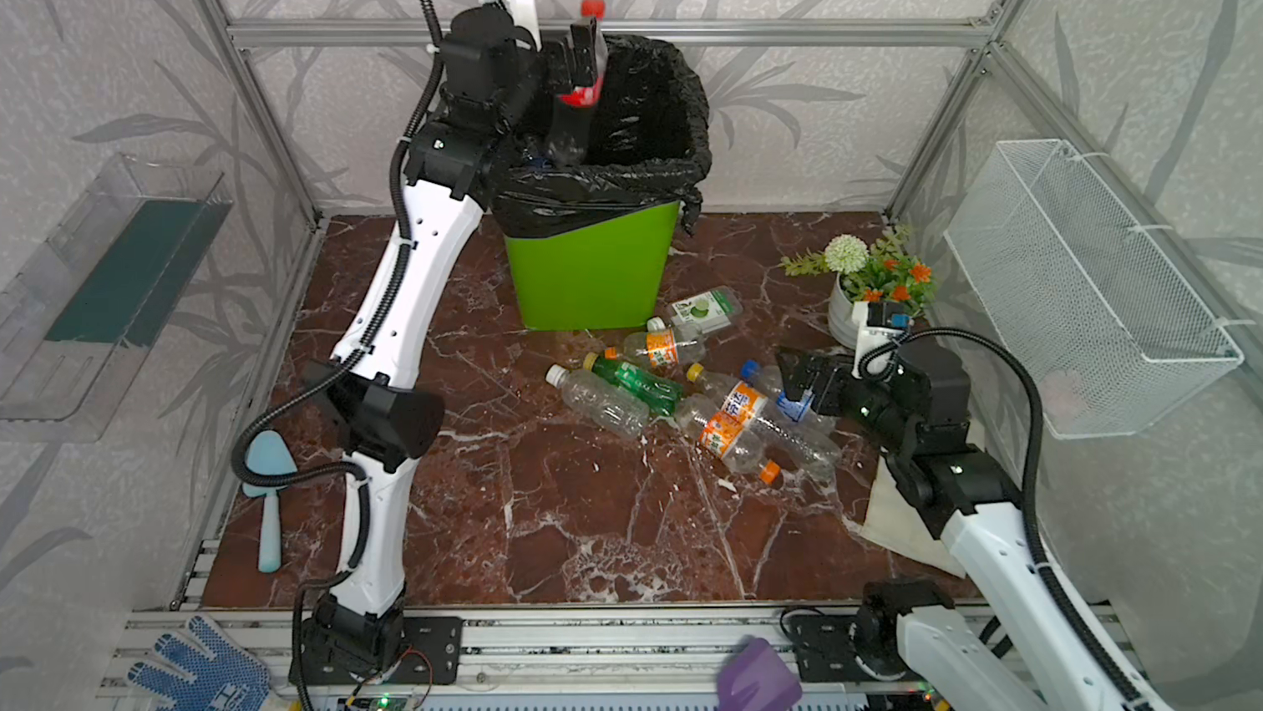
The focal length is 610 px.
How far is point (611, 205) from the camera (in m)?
0.79
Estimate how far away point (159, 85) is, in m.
0.85
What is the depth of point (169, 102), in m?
0.87
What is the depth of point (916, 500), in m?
0.57
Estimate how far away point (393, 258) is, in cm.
54.0
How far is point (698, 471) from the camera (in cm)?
90.2
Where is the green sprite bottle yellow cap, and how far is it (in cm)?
(661, 393), 91.5 cm
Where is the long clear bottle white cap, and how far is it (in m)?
(588, 392), 0.919 m
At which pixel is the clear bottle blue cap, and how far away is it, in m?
(772, 413), 0.918 m
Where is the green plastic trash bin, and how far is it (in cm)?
(609, 283), 99.7 cm
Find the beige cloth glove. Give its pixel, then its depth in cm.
(889, 513), 85.3 cm
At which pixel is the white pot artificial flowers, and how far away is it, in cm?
(883, 272), 95.7 cm
